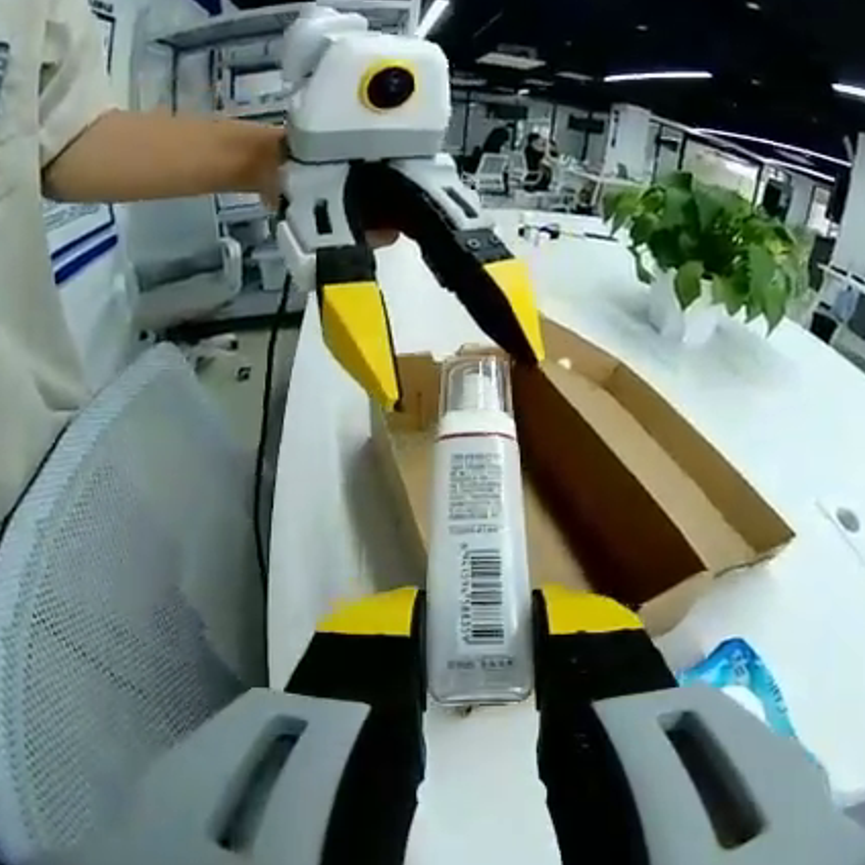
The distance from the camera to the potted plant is 0.551 m.
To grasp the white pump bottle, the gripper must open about 0.027 m.
